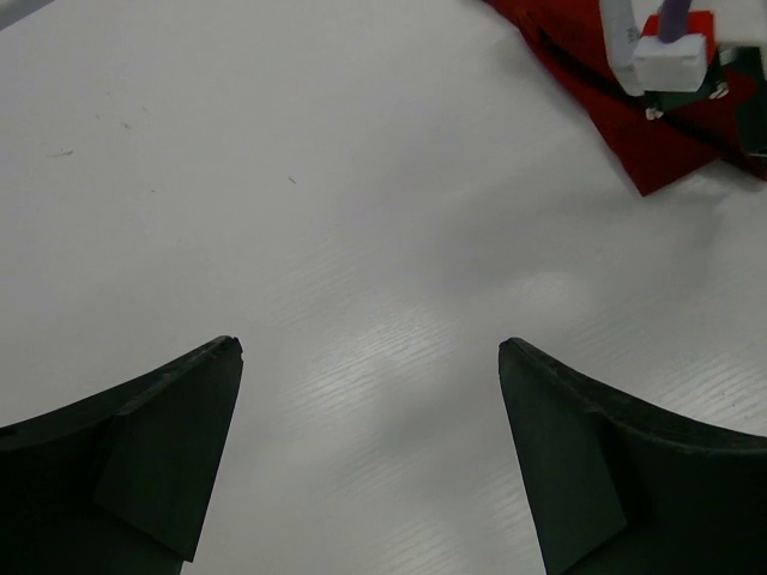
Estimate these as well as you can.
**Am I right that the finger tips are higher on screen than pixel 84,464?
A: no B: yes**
B

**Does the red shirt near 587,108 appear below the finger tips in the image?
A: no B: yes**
A

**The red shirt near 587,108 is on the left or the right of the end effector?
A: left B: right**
B

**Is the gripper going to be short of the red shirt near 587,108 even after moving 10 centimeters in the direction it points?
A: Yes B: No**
A

